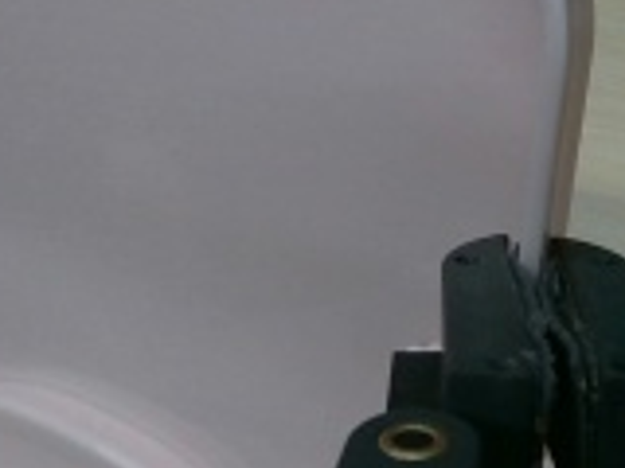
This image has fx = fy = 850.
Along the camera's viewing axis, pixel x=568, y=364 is 0.081 metres out.
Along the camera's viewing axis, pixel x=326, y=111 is 0.161 metres out.
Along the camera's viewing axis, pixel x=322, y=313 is 0.173 metres out.
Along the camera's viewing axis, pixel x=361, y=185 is 0.159 metres out.
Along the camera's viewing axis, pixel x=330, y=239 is 0.168 metres out.
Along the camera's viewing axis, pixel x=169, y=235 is 0.193 metres out.
